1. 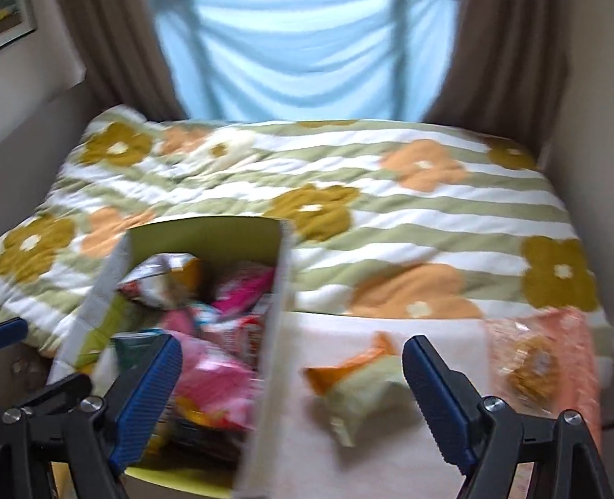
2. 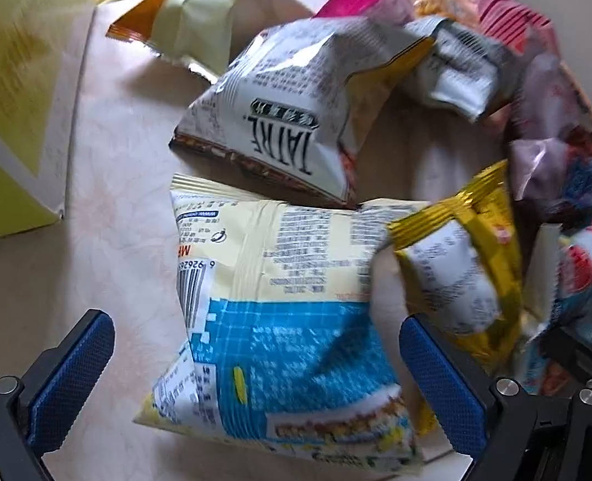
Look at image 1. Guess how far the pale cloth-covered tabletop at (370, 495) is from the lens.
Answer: roughly 25.0cm
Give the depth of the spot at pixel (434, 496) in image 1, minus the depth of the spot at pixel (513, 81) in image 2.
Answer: 7.0cm
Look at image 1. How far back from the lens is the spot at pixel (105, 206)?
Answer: roughly 85.6cm
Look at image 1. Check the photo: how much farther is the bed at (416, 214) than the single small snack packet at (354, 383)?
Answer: roughly 47.6cm
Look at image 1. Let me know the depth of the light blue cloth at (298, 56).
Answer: roughly 120.0cm
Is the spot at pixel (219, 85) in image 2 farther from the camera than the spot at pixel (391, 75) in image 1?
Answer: nope
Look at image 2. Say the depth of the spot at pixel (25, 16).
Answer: roughly 10.1cm
